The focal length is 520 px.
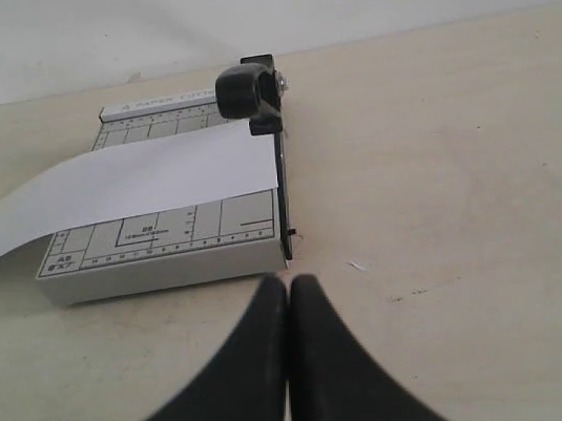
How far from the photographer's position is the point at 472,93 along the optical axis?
0.501 m

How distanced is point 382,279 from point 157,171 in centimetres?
21.1

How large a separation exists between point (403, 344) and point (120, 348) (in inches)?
7.49

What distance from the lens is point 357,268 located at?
374mm

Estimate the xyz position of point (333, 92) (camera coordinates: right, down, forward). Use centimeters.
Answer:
(5.7, -12.8, 55.4)

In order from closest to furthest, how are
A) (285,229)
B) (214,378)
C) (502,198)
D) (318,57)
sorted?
(214,378) < (285,229) < (502,198) < (318,57)

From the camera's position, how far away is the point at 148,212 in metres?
0.406

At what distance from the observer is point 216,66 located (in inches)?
25.86

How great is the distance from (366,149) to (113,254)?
23.5cm

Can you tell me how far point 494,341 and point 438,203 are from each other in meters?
0.123

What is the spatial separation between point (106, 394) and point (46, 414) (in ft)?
0.125

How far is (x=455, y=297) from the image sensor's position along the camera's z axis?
0.341 metres

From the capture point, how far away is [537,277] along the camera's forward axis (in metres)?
0.339

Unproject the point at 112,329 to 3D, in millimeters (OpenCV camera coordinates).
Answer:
(-119, 84, 379)

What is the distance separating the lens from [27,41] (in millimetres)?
639

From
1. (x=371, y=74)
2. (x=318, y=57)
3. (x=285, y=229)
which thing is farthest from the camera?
(x=318, y=57)

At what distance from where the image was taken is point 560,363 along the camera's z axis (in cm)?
29.7

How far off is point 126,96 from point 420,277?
0.451m

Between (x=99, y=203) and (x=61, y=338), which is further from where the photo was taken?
(x=99, y=203)

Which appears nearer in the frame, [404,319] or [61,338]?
[404,319]

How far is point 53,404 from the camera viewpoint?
13.57 inches

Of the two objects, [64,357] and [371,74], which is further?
[371,74]

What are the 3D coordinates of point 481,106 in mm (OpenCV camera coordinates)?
(190, -98, 483)
